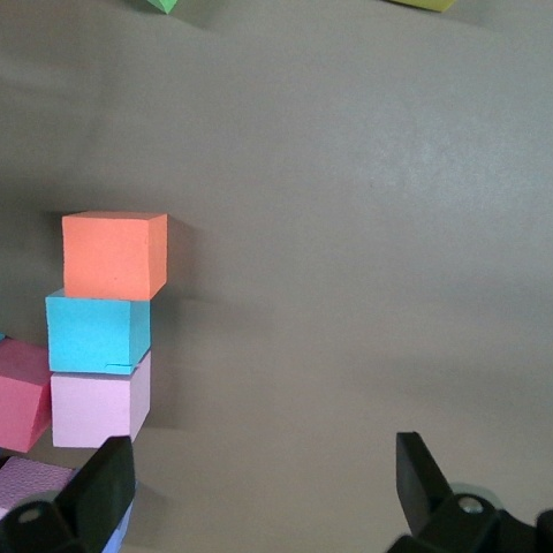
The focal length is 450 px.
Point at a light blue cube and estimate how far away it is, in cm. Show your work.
Pixel: (101, 336)
Edge pixels: (48, 330), (149, 335)
Apparent size = √((149 − 48)² + (335 − 330)²) = 101 px
Real size ≈ 7.8 cm
Distance from the camera = focal length × real size ÷ apparent size = 450 × 7.8 ÷ 101 = 34.8 cm
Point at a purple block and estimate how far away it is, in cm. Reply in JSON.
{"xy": [97, 408], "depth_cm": 34.0}
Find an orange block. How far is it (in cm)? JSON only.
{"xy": [114, 248], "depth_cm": 31.8}
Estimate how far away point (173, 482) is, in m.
0.429
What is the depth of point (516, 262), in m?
0.402
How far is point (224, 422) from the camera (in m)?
0.418
